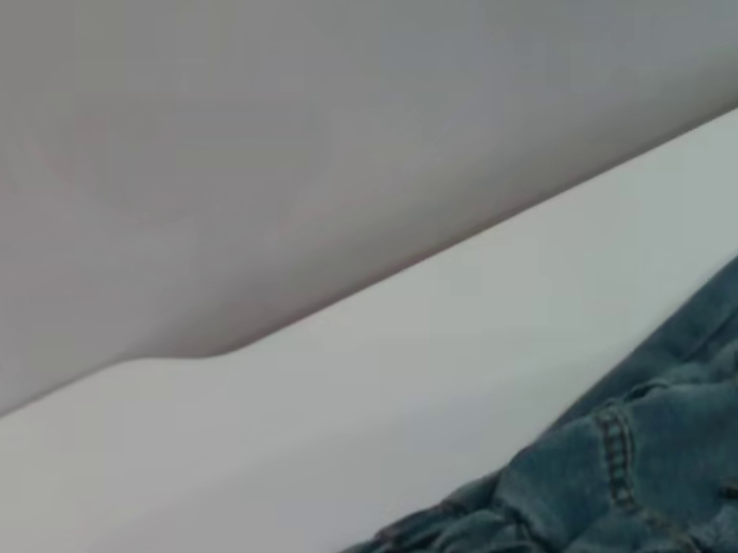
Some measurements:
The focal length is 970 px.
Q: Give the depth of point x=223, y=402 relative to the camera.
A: 15.7 in
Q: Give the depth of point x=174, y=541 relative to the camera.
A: 14.2 in
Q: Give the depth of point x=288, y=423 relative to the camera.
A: 15.2 in
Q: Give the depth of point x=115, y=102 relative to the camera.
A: 13.6 in
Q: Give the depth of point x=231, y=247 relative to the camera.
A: 16.4 in
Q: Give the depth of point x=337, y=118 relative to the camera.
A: 15.6 in
